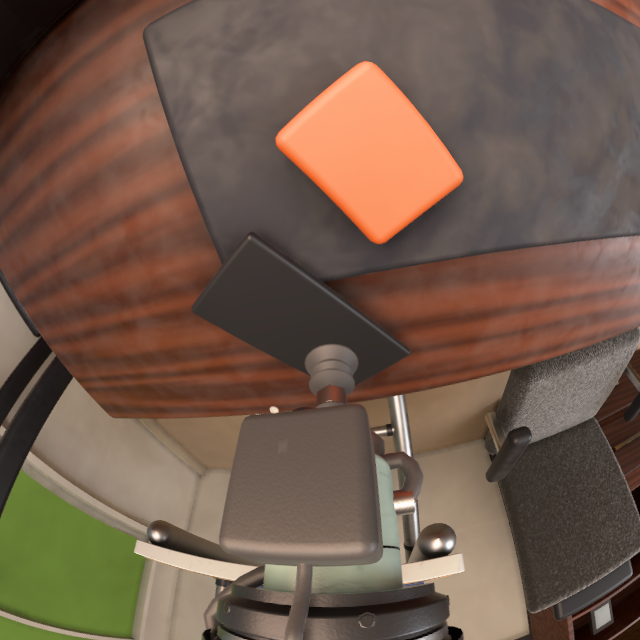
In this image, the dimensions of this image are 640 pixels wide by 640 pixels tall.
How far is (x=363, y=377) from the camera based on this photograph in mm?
313

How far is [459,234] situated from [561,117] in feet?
0.480

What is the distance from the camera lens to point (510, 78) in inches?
4.80

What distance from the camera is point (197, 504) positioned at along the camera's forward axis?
1.952 meters

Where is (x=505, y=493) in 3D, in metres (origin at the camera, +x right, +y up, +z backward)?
(0.662, -0.619, -0.741)

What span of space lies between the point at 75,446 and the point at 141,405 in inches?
56.54

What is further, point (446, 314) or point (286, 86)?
point (446, 314)

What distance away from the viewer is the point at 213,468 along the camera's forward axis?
2.226 meters

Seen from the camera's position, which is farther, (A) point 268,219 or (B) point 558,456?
(B) point 558,456

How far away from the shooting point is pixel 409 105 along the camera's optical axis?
12.7cm

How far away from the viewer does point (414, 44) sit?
119 millimetres

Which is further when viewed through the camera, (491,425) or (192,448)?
(192,448)

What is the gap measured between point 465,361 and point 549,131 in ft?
0.879

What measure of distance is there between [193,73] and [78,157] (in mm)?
150

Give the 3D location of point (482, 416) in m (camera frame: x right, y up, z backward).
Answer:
(1.117, -0.663, -1.679)

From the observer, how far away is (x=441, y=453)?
1.899 m

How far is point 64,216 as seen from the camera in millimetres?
206

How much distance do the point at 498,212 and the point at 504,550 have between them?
2130mm

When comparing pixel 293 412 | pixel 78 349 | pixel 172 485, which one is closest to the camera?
pixel 293 412

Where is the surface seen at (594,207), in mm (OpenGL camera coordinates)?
(264, 108, -170)

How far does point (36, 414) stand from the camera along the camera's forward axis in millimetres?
547

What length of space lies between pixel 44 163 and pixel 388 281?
384mm

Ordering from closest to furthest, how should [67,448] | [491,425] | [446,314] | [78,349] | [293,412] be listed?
[293,412] < [446,314] < [78,349] < [491,425] < [67,448]
